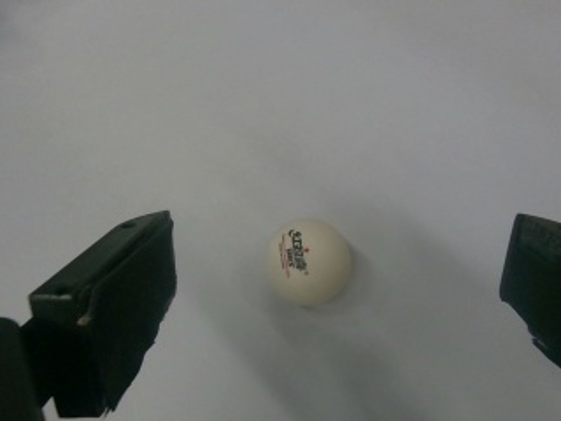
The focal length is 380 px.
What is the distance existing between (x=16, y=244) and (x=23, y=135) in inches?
3.09

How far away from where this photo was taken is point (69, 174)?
0.24m

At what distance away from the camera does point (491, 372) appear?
17.0 cm

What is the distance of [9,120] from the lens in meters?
0.26

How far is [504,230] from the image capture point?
0.654 ft

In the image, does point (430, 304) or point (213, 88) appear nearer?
point (430, 304)

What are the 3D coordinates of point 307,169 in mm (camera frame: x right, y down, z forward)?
(16, -24, 226)

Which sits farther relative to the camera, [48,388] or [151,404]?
[151,404]

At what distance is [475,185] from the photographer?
21.3cm

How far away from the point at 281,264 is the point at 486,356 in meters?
0.11

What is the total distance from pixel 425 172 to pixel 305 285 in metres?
0.11

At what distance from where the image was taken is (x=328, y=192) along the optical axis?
8.58 inches

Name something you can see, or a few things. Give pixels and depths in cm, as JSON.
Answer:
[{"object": "ball", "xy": [309, 262], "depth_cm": 15.9}]

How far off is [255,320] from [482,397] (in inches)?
4.34

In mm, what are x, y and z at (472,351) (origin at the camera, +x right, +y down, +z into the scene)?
(91, 67, 175)

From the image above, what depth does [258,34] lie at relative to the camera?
0.926ft

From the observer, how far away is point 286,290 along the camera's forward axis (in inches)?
6.47

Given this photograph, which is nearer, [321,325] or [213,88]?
[321,325]
